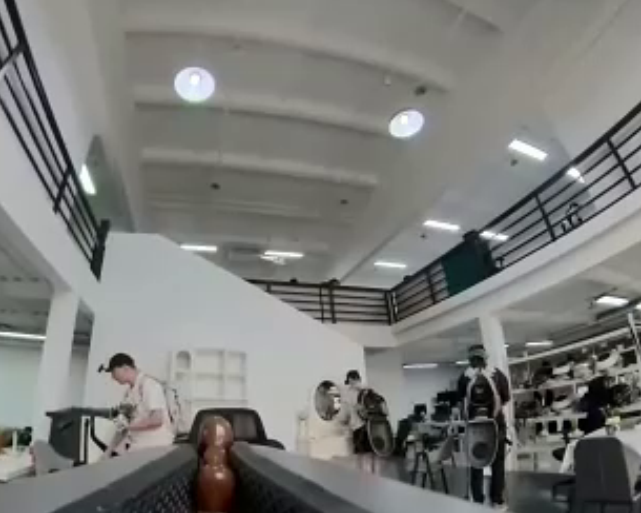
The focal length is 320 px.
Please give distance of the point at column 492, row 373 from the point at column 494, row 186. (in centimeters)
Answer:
about 679.3 centimeters
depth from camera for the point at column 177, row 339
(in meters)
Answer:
about 4.040 meters
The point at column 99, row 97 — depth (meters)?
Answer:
about 3.577 meters
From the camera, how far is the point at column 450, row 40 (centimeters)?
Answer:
about 537.3 centimeters
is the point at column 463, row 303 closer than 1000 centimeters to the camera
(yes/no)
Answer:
yes
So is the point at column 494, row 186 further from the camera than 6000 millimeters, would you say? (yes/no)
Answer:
yes
